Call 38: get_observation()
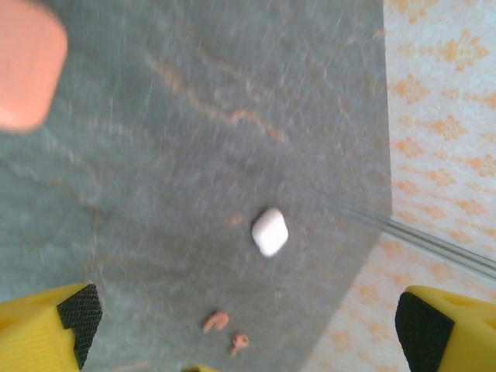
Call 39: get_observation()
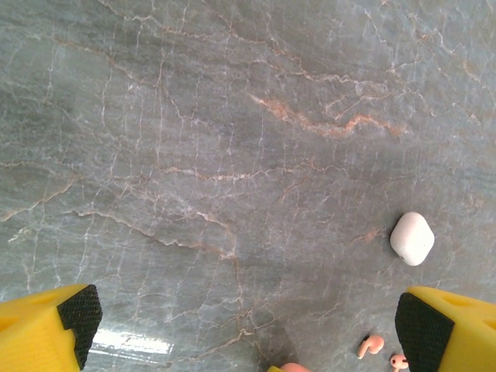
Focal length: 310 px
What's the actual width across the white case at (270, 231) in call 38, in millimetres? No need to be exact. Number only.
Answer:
44
